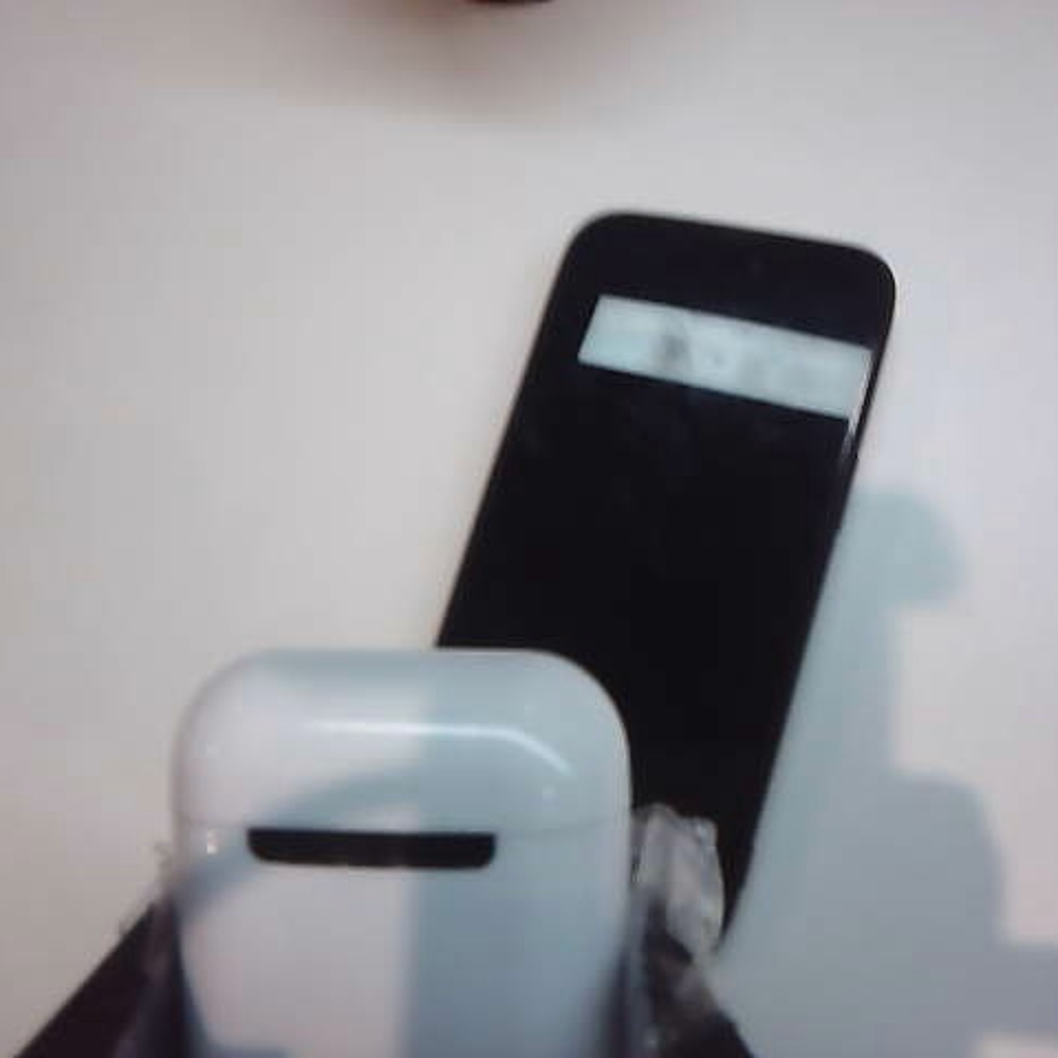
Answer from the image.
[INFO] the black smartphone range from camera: 23 cm
